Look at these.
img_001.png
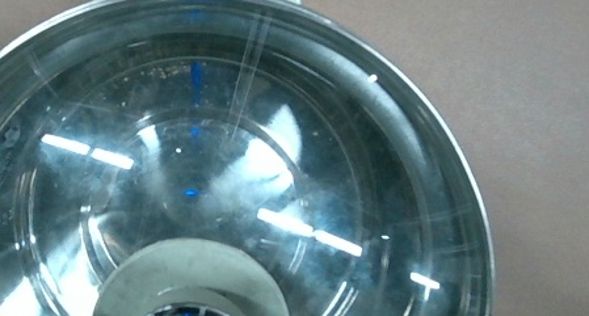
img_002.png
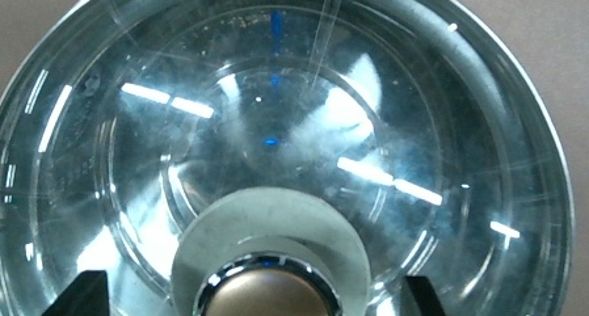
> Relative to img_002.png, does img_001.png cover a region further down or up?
up
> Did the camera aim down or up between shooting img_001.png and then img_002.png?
down
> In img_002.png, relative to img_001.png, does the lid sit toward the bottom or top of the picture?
top
